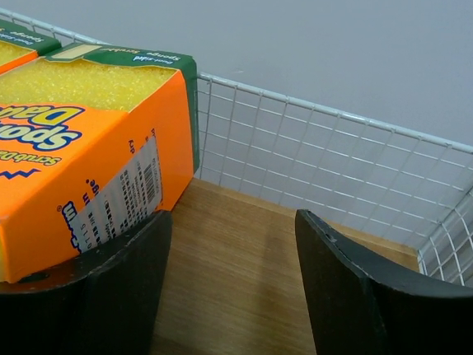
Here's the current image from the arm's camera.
> Keeping the orange box at (13, 45) where it is, which way must the wooden board at (233, 310) be moved to reach it, right or left?
1) left 2) right
1
> Pick up or down. In the frame, which way is the wooden board at (233, 310) from the orange box at (13, 45)?
1) down 2) up
1
